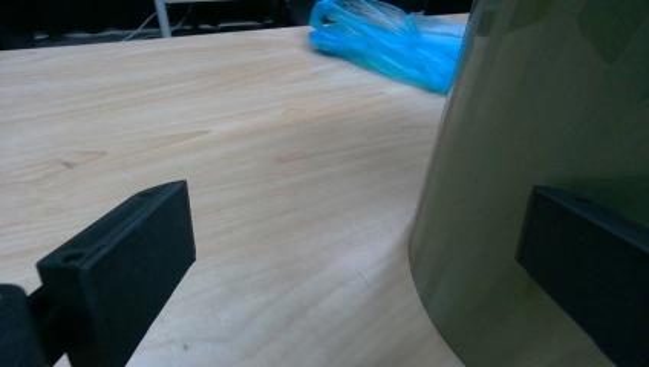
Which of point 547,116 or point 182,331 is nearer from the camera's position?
point 547,116

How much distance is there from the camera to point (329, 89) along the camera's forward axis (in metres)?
0.330

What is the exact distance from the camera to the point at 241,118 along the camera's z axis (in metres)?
0.278

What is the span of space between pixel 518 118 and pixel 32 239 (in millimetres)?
231

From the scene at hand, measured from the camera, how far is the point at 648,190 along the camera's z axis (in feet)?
0.241

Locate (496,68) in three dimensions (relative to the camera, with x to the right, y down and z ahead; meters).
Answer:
(0.048, -0.032, 0.092)

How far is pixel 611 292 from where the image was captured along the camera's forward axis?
0.066 m

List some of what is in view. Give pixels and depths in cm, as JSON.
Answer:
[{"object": "bin wall", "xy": [551, 115], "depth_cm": 8.2}]

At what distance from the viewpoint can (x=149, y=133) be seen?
252mm

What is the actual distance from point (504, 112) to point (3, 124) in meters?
0.324

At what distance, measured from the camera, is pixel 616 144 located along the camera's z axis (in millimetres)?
74

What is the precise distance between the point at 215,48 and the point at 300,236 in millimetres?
280

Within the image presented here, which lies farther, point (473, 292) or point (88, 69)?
point (88, 69)

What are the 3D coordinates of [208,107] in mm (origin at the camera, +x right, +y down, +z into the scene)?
(-99, -65, 285)

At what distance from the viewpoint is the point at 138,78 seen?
31.0 cm

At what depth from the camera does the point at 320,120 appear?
0.287 m

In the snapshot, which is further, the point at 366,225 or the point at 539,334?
the point at 366,225

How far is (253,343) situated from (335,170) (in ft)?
0.424
